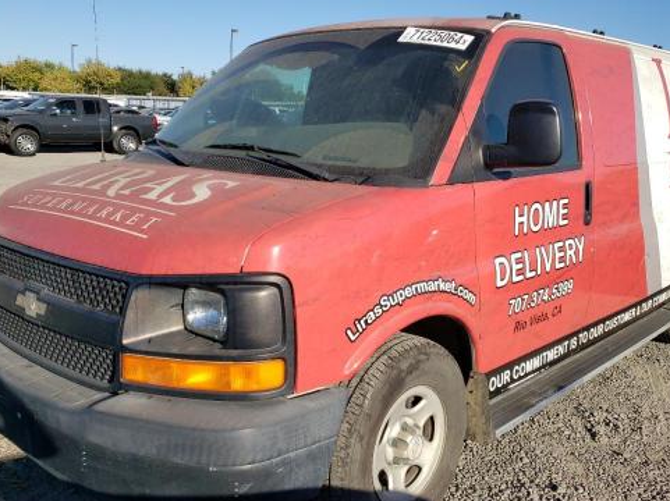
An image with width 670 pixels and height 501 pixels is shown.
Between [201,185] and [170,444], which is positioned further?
[201,185]

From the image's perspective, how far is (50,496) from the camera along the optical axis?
2915 millimetres

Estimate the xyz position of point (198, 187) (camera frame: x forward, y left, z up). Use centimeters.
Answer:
(259, 54, 25)

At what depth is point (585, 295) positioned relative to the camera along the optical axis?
3.53 metres

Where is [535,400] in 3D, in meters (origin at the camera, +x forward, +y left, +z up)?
(3.14, -0.99, -0.74)

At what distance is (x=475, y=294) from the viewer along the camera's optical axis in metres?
2.76

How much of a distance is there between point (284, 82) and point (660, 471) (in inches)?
111

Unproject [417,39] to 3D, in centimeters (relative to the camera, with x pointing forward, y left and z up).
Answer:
(305, -39, 99)

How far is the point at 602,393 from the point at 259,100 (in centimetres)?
293

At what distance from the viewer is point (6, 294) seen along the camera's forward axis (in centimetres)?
270

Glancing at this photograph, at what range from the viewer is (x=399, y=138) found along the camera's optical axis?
9.07ft

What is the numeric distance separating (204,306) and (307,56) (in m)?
1.78

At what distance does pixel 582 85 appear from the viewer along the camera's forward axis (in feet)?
11.6

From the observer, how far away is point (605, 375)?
15.1 ft

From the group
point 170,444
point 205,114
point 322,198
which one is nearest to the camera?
point 170,444

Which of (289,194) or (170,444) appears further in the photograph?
(289,194)

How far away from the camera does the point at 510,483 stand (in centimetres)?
312

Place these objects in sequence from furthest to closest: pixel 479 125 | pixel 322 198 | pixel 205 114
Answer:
pixel 205 114
pixel 479 125
pixel 322 198

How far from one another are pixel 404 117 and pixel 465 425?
1391 mm

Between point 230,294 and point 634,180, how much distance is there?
281cm

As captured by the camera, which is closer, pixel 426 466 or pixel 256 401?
pixel 256 401

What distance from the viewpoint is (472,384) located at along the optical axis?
2.87 metres

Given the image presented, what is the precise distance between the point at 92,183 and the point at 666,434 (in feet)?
11.1
